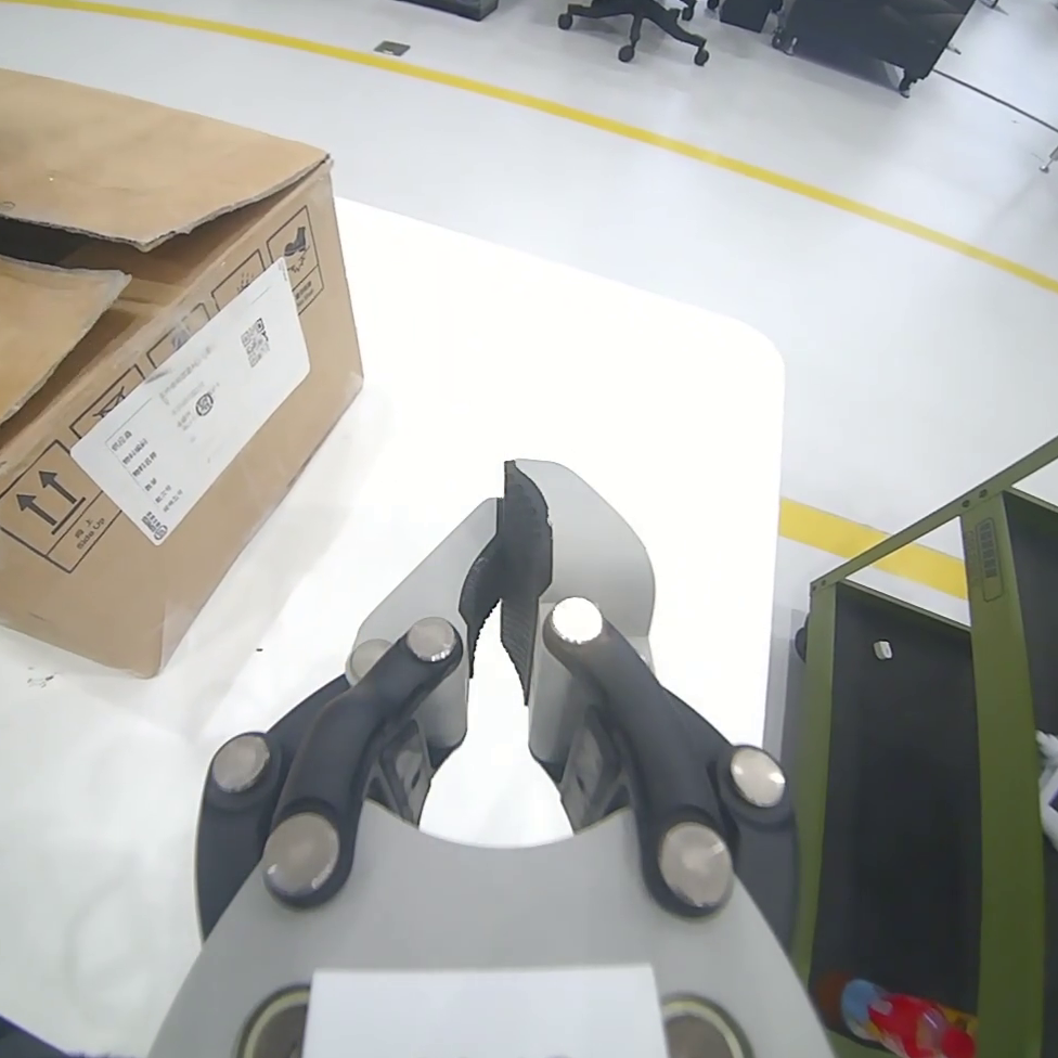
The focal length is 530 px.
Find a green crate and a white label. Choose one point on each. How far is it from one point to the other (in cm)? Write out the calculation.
Green crate: at (1003, 776), depth ≈ 46.5 cm
White label: at (194, 399), depth ≈ 22.8 cm
Offset across the image ≈ 69.3 cm
Depth offset = 46.5 - 22.8 = 23.7 cm
Distance = √(offset across the image² + depth offset²) = √(69.3² + 23.7²) = 73.2 cm
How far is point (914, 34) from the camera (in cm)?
216.2
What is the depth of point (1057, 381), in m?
1.494
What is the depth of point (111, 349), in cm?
18.2
